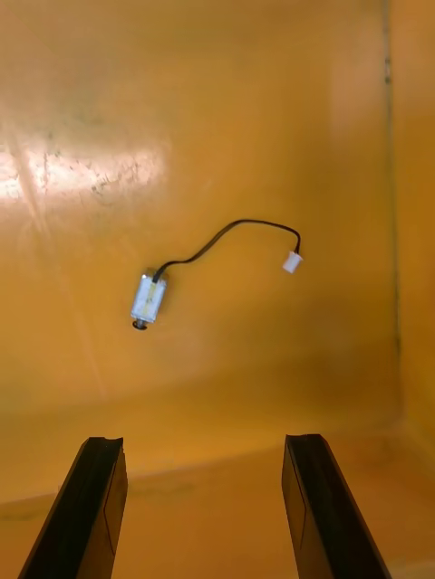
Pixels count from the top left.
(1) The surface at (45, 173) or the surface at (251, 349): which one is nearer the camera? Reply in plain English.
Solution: Looks like the surface at (45, 173).
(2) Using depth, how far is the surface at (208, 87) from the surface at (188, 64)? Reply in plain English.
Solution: 0.01 metres or so.
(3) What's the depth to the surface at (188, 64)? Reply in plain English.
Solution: Maybe 0.14 metres.
